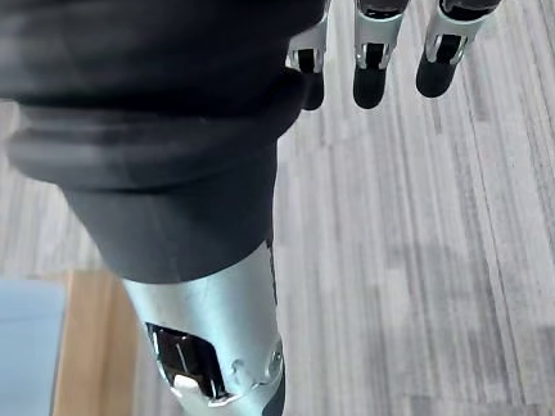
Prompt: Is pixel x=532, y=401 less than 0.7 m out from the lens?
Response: Yes

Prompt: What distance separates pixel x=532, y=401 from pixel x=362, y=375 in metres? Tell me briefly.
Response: Looks like 0.268 m.

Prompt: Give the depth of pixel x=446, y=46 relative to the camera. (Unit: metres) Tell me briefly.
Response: 0.139 m or so.

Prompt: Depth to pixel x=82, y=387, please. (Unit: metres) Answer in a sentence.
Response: I'd estimate 1.125 m.

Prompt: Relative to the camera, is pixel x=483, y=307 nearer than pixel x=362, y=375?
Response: Yes

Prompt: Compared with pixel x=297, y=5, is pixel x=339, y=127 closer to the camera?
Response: No

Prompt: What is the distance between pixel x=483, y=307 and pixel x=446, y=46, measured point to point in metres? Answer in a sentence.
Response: It's about 0.541 m.

